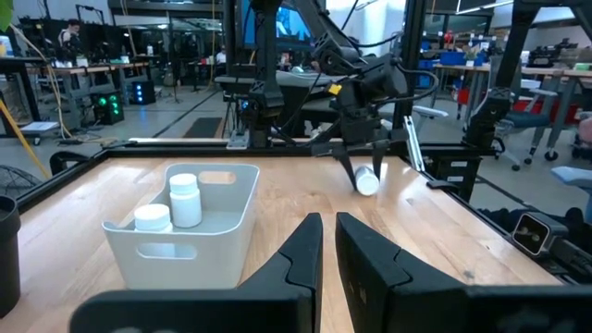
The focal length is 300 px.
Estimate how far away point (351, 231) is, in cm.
8.7
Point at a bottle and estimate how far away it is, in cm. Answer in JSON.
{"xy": [367, 179], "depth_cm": 55.9}
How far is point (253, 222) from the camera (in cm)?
44.5
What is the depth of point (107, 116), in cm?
388.0
